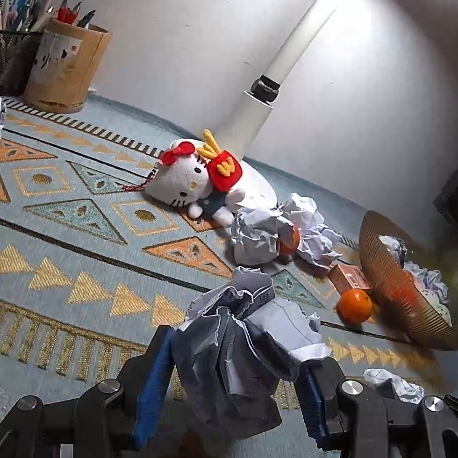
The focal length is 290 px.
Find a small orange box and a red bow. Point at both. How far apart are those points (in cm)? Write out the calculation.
Small orange box: pixel (345, 277), depth ≈ 31.8 cm
Red bow: pixel (171, 155), depth ≈ 24.4 cm
Difference in the image plane ≈ 22.1 cm
Depth difference = 31.8 - 24.4 = 7.4 cm
Total distance = √(difference in the image plane² + depth difference²) = √(22.1² + 7.4²) = 23.3 cm
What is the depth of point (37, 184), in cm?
19.5
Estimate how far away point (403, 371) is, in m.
0.28
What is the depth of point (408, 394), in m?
0.12
